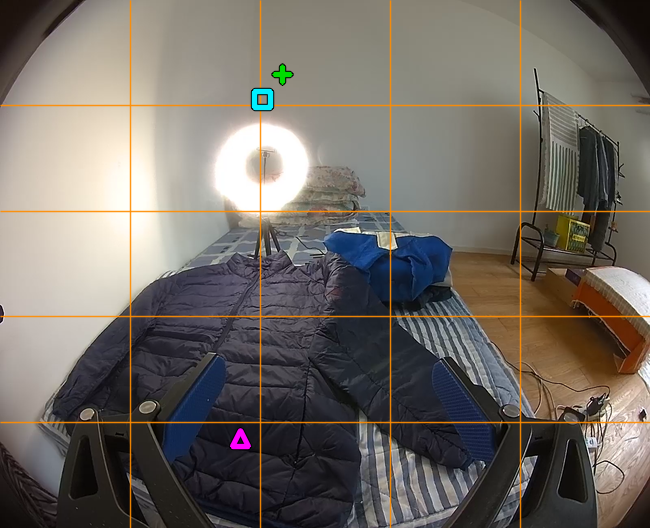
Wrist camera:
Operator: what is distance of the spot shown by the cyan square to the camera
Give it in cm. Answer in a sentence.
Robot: The spot shown by the cyan square sits 131.7 cm from the camera.
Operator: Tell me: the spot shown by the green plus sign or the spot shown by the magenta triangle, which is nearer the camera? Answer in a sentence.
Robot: From the camera's viewpoint, the closer of the spot shown by the green plus sign and the spot shown by the magenta triangle is the spot shown by the magenta triangle.
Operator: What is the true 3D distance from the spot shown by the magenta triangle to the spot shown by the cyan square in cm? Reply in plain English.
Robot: Straight-line distance, the spot shown by the magenta triangle to the spot shown by the cyan square: 179.1 cm.
